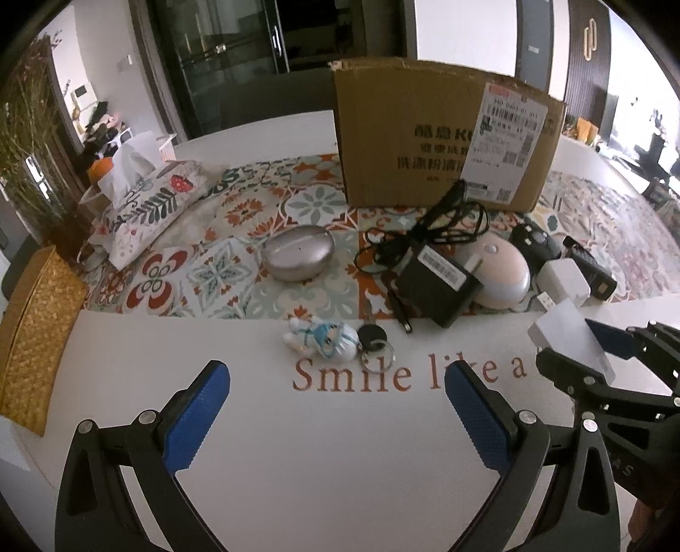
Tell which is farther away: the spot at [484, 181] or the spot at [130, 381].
spot at [484, 181]
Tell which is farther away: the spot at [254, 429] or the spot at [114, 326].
spot at [114, 326]
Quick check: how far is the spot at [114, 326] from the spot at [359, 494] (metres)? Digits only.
0.300
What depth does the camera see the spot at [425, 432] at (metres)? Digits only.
0.143
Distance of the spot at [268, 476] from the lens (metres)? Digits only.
0.135
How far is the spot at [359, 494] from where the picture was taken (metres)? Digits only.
0.125
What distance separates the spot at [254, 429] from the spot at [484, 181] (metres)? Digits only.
0.305
